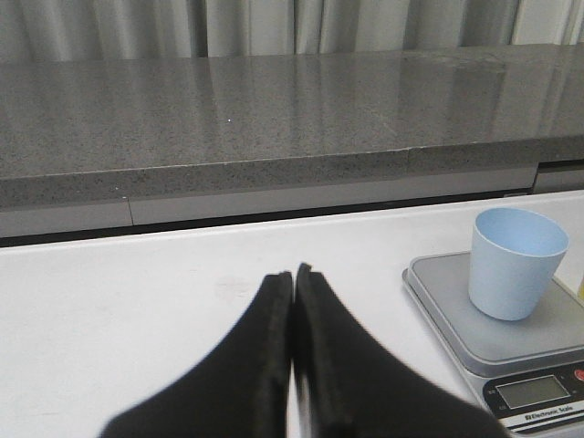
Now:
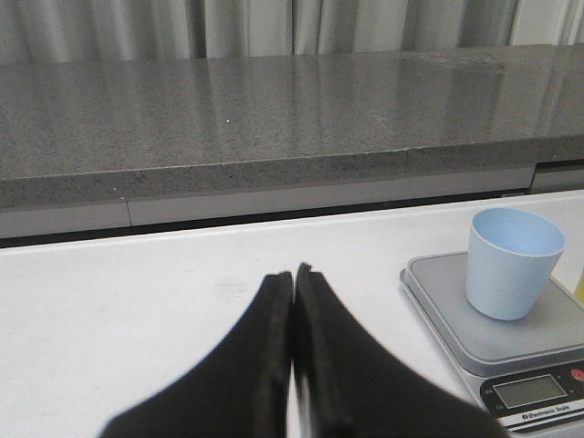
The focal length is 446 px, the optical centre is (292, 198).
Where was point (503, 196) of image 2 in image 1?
[505, 196]
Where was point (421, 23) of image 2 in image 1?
[422, 22]
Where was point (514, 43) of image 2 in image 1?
[516, 42]
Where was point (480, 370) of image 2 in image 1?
[483, 370]
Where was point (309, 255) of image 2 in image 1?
[311, 254]
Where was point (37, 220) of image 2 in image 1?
[39, 219]
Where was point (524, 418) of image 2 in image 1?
[527, 419]
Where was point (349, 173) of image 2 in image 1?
[350, 173]
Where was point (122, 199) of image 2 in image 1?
[124, 198]
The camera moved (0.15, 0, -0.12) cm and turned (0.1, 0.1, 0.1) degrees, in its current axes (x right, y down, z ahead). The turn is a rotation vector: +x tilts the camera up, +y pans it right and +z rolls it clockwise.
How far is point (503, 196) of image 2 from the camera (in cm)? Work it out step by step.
In image 1: (505, 196)
Lens distortion: small
Without the rotation = (505, 196) rotated by (-0.1, -0.1, -0.1) degrees = (504, 196)
Shift in x = 504 - 503 = 1 px, too small to triangulate
Depth ~ 69.6 cm
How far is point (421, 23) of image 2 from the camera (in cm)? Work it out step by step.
In image 1: (422, 22)
Lens distortion: small
Without the rotation = (422, 22) rotated by (-0.1, -0.1, -0.1) degrees = (421, 23)
Shift in x = 421 - 421 = 0 px, too small to triangulate
Depth ~ 123.3 cm
